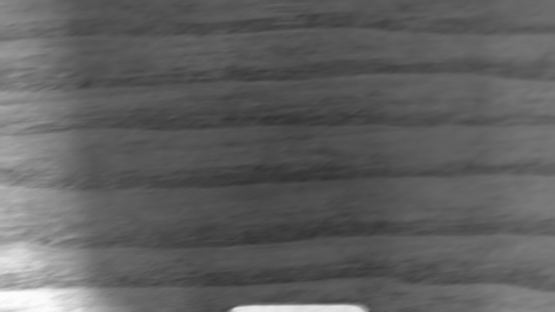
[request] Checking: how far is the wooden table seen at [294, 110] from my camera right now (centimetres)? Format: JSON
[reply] {"value_cm": 9.4}
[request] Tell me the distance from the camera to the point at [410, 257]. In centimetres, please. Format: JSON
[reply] {"value_cm": 10.0}
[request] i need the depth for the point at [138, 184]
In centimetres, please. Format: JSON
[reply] {"value_cm": 9.7}
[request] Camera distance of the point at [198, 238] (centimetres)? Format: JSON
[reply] {"value_cm": 9.9}
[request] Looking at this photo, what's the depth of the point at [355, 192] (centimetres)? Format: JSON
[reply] {"value_cm": 9.7}
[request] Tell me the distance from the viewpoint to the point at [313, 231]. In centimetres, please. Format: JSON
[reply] {"value_cm": 9.9}
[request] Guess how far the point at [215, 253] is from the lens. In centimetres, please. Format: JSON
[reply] {"value_cm": 10.0}
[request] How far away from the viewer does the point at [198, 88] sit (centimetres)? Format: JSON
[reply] {"value_cm": 9.4}
